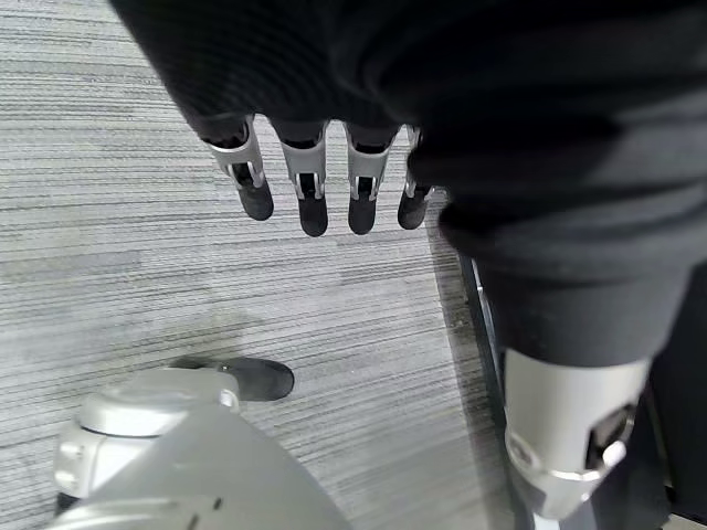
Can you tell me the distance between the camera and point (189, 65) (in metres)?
0.070

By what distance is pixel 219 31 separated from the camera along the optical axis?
62mm

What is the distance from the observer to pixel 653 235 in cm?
5.3

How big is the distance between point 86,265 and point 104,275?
0.085 ft

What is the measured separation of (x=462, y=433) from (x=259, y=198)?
24.78 inches

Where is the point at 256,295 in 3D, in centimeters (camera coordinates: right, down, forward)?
(-16.5, 1.7, 54.7)

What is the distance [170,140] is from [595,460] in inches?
24.64

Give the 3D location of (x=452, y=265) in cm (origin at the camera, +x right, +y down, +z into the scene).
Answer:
(17.8, -3.8, 67.4)

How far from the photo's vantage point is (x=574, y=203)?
0.171 feet

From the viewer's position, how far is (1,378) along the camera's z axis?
1.468 ft

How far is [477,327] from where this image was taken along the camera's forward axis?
1.977 ft

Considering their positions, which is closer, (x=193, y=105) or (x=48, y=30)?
(x=193, y=105)

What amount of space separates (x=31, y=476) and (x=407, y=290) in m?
0.602

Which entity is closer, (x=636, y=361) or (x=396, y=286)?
(x=636, y=361)

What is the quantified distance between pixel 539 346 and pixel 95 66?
698 millimetres

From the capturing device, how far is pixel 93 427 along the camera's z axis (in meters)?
0.208

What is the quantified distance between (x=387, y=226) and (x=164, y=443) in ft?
1.692

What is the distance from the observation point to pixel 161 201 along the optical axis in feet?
1.709

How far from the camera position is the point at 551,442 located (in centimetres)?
8.1

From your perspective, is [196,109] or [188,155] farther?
[188,155]

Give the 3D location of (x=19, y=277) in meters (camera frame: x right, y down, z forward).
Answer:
(-0.458, -0.010, 0.462)
